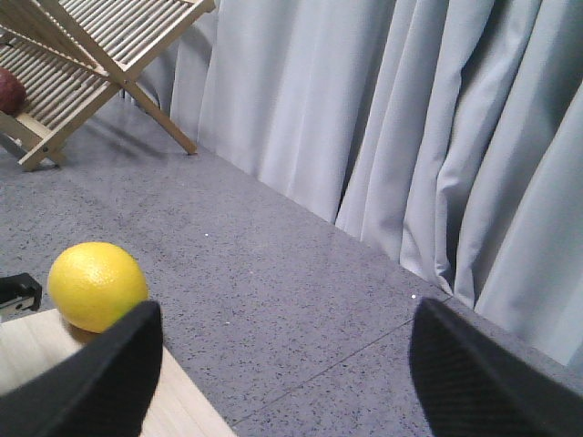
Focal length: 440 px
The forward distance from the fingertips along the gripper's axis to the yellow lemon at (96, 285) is 19.1 cm.
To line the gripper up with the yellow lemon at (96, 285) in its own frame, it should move 14.3 cm to the left and 9.6 cm down.
